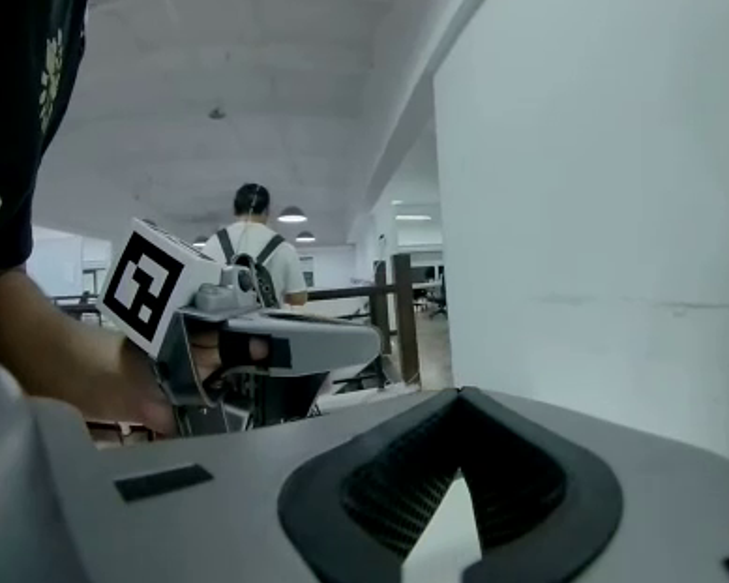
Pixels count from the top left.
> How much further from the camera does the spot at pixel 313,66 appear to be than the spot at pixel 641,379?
2.51 m
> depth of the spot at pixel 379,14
2.05 m
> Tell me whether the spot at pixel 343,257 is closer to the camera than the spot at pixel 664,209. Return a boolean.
False
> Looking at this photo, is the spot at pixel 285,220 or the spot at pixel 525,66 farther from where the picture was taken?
The spot at pixel 285,220
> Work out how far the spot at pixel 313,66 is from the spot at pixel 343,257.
3.54 m
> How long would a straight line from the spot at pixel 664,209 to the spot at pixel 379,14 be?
3.15 m
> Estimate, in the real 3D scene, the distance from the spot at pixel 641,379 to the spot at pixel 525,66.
0.82 m
